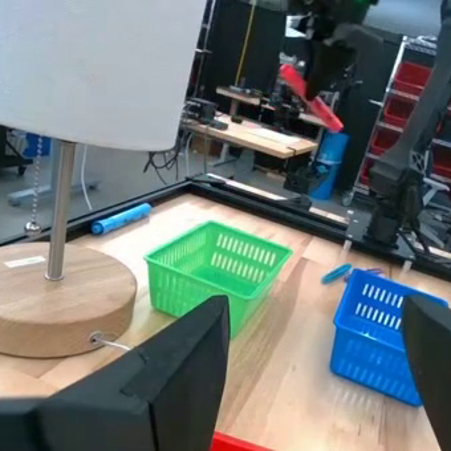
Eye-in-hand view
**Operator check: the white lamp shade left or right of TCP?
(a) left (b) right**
(a) left

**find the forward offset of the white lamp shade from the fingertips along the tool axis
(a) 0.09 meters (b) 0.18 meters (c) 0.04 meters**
(b) 0.18 meters

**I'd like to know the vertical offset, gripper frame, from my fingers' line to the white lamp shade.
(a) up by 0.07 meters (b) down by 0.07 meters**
(a) up by 0.07 meters

